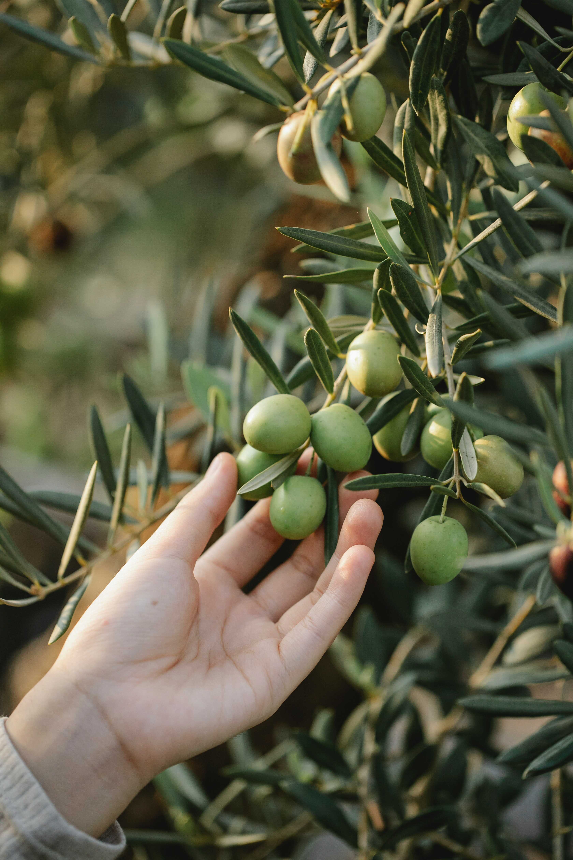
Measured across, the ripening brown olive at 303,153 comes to 24 millimetres.
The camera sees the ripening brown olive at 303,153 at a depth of 240 millimetres.
